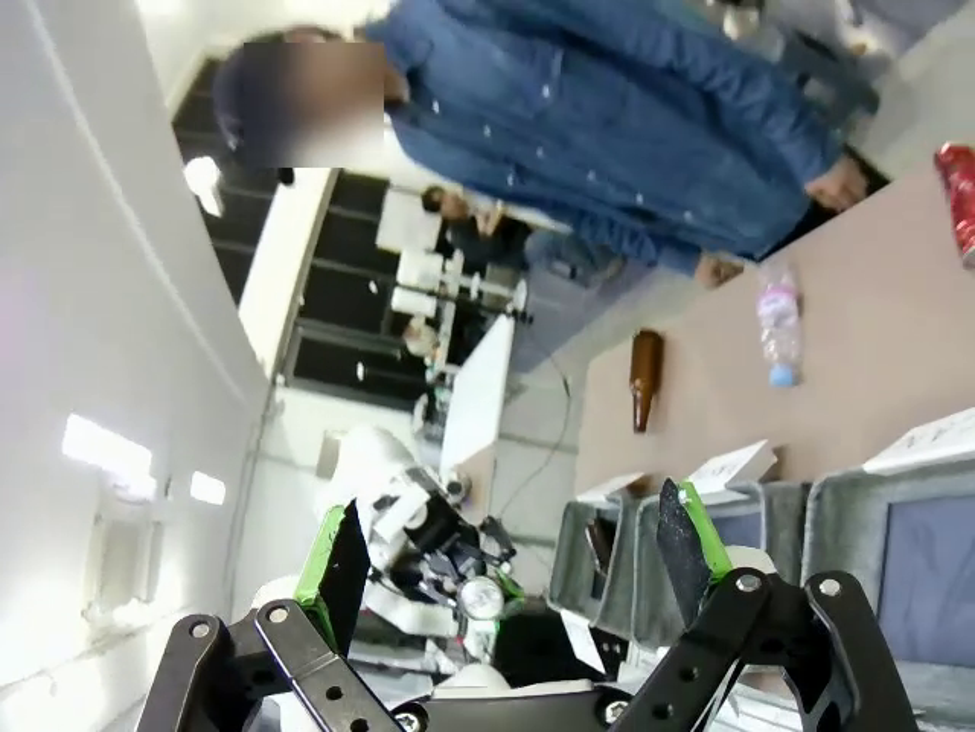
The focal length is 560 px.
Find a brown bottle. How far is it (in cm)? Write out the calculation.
Position in the image: (648, 342)
Edges: (641, 432), (648, 330)
Size in pixels = sqrt((648 - 641)^2 + (432 - 330)^2) = 102 px
True size ≈ 19.2 cm
Distance = focal length * true size / size in pixels = 560 * 19.2 / 102 = 105.4 cm
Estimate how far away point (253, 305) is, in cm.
562.5
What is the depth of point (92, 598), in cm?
202.3
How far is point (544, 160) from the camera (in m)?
0.709
